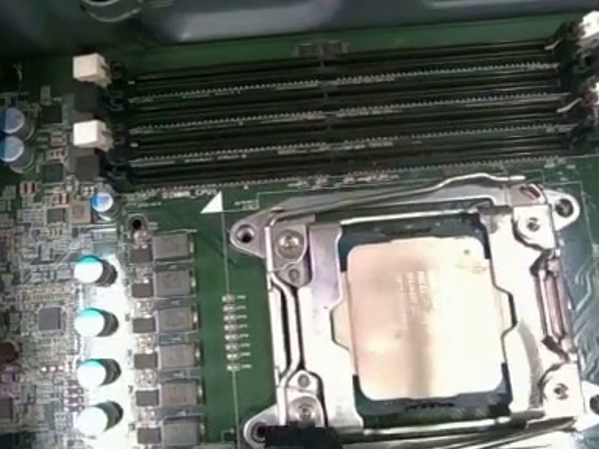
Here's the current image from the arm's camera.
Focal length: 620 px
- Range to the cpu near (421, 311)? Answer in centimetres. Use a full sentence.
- The cpu near (421, 311) sits 17.4 centimeters from the camera.
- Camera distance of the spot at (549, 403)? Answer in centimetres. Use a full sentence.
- From the lens, the spot at (549, 403) is about 17.2 centimeters away.
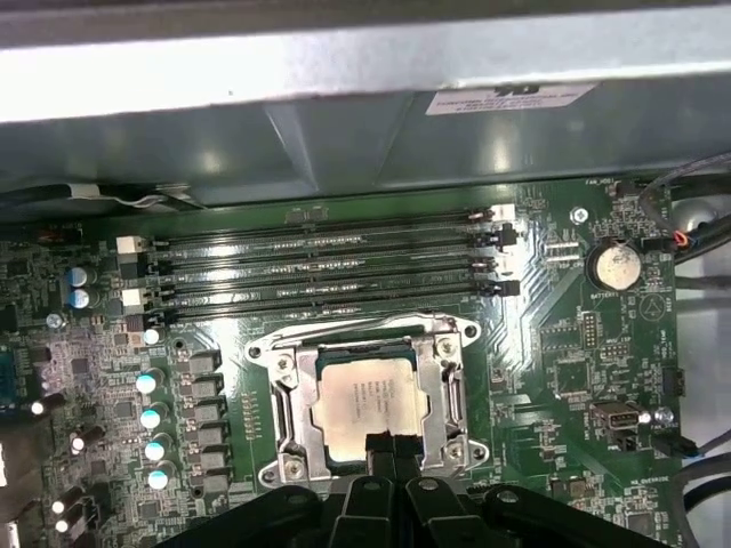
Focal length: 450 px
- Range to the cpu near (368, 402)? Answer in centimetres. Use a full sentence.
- The cpu near (368, 402) sits 19.3 centimeters from the camera.
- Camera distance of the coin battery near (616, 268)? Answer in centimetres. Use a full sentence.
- From the lens, the coin battery near (616, 268) is about 19.7 centimeters away.
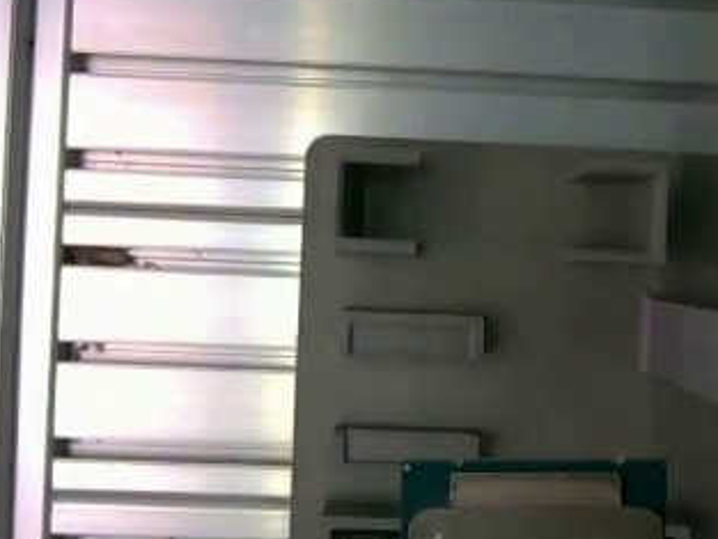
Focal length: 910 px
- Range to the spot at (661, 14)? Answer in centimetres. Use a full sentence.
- The spot at (661, 14) sits 36.4 centimeters from the camera.
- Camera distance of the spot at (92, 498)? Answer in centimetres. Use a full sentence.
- From the lens, the spot at (92, 498) is about 39.3 centimeters away.
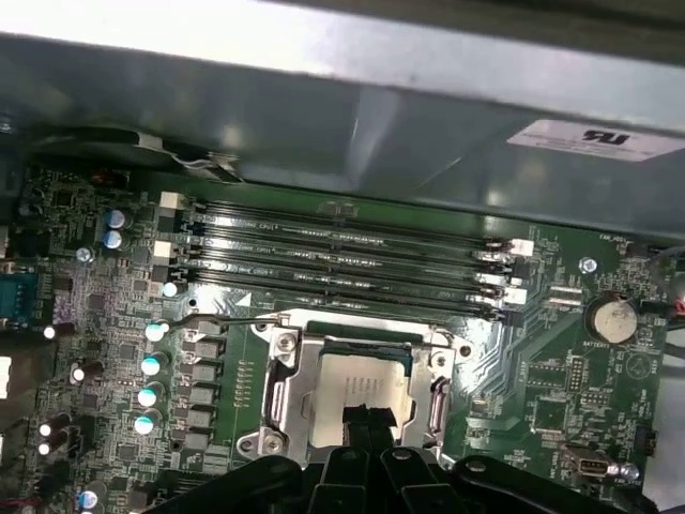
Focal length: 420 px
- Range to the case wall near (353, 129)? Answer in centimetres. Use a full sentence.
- The case wall near (353, 129) sits 10.9 centimeters from the camera.
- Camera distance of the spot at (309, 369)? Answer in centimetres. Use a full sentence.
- From the lens, the spot at (309, 369) is about 18.9 centimeters away.
